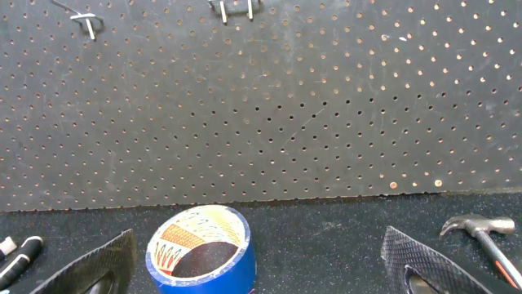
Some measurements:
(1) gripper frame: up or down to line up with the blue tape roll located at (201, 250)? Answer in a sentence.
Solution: To aim directly at the blue tape roll located at (201, 250), the end effector must shift, in its own frame, down.
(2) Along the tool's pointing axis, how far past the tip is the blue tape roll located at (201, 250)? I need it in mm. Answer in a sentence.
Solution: The fingertips would come level with the blue tape roll located at (201, 250) after a forward move of 126mm.
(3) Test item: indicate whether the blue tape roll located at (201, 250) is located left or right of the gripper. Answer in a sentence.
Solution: With the gripper as reference, the blue tape roll located at (201, 250) sits to the left.
